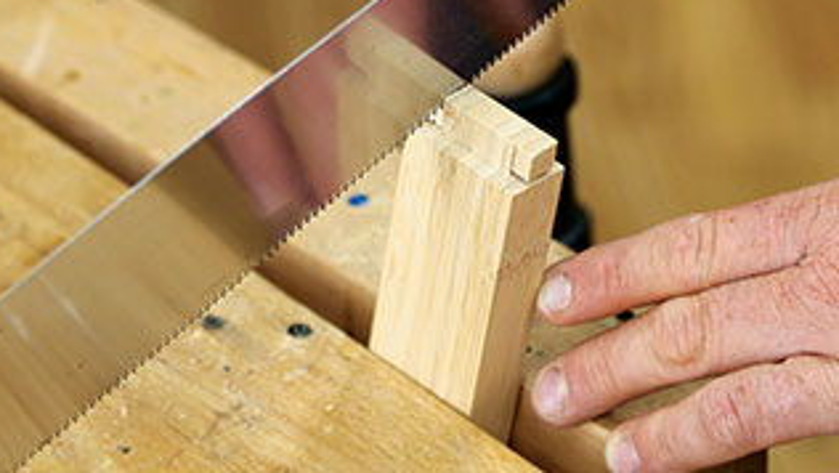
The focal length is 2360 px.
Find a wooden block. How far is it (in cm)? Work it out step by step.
Pixel: (468, 256)
Opposite edges: (452, 405), (481, 94)
Apparent size = √((481 − 452)² + (405 − 94)²) = 312 px
Actual size ≈ 8.8 cm
Depth = focal length × actual size ÷ apparent size = 2360 × 8.8 ÷ 312 = 66.6 cm
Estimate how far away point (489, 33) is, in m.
0.681
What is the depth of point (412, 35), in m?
0.654
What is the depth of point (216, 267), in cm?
64.8
